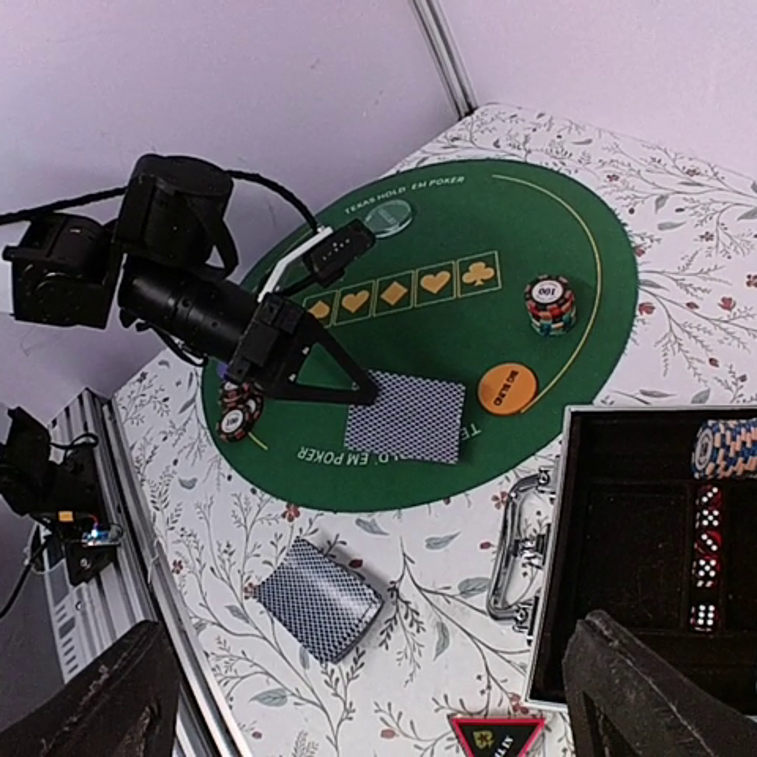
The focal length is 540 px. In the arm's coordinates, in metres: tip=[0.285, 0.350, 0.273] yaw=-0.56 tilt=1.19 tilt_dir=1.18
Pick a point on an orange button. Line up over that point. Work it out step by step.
Orange button: at (507, 390)
Where the gripper would land: (537, 715)
Error right in the image ~ 0.017 m, after correcting for the viewing angle (in raw pixels, the point is left of the landing spot)
Error up in the image ~ 0.248 m
Image right, in the arm's axes = (cos(yaw), sin(yaw)) = (cos(-0.56), sin(-0.56)) = (0.847, -0.531)
Image up, in the arm's axes = (-sin(yaw), cos(yaw)) = (0.531, 0.847)
Move = error right * image right + error up * image up = 0.017 * (0.847, -0.531) + 0.248 * (0.531, 0.847) = (0.146, 0.201) m
Target = tip + move = (0.285, 0.350) + (0.146, 0.201) = (0.431, 0.551) m
Length of the move = sqrt(0.146**2 + 0.201**2) = 0.248 m
Lined up already (within 0.02 m)? 0.248 >= 0.02, so no
